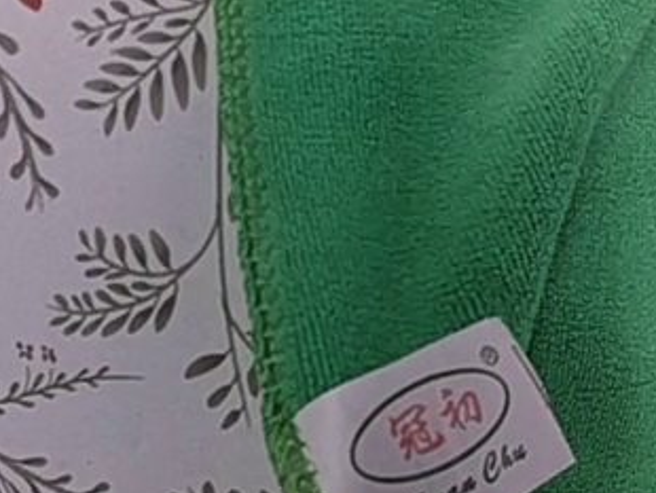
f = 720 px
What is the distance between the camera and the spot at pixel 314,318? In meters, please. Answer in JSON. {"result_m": 0.122}
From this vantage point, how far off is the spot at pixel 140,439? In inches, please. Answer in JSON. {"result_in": 4.5}
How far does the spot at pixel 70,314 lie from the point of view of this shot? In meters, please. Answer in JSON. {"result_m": 0.111}
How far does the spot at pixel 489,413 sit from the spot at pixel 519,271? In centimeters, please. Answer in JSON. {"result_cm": 2.7}
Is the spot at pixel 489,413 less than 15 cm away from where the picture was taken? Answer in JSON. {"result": true}
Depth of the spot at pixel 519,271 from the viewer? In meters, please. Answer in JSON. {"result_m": 0.130}
